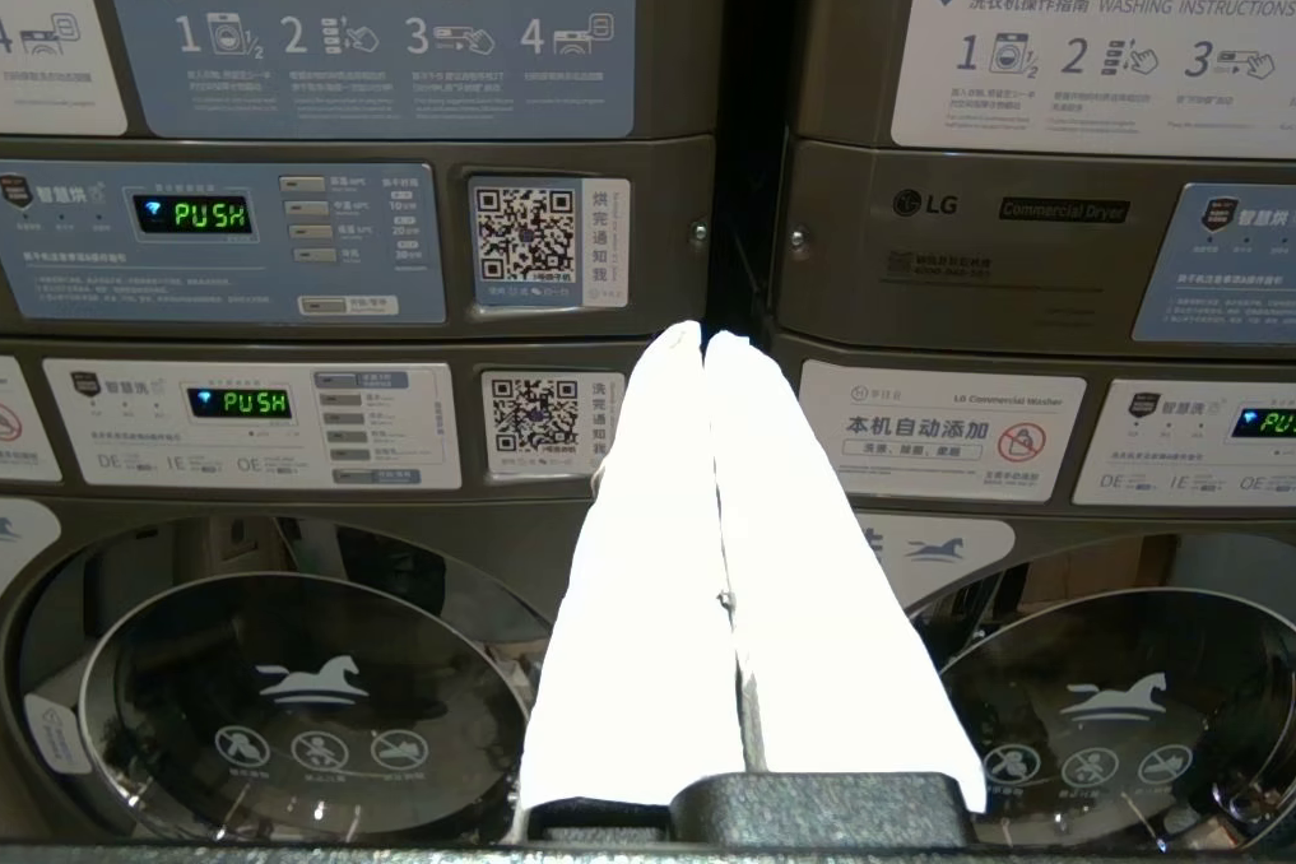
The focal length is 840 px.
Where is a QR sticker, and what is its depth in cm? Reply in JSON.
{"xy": [520, 216], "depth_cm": 52.9}
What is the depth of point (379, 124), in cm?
49.2
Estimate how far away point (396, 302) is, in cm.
55.1
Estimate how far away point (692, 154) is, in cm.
52.8
